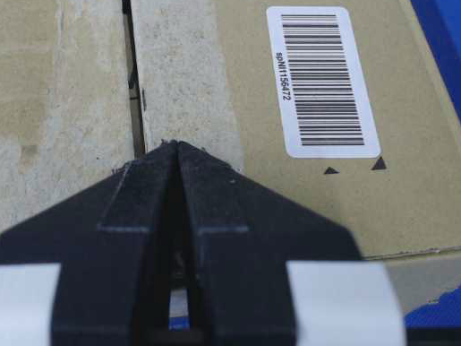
**Could you tell me the width of the white barcode label, in centimetres? A rough figure will do.**
3 centimetres

